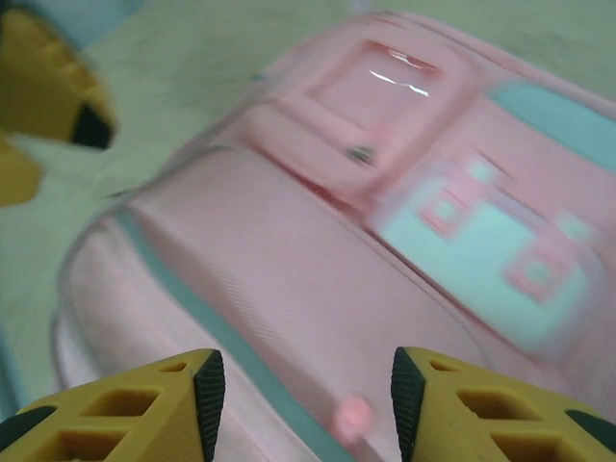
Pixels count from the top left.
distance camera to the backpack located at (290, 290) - 22 cm
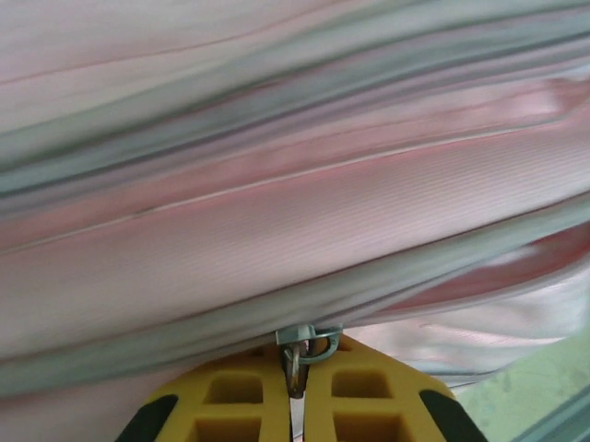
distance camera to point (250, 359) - 8 cm
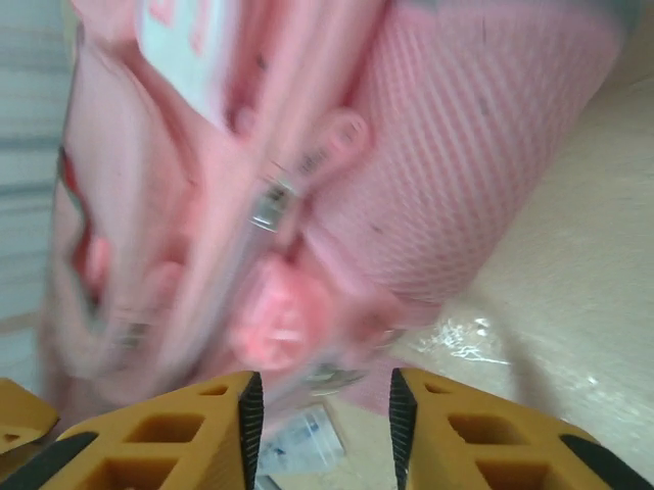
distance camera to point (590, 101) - 14 cm
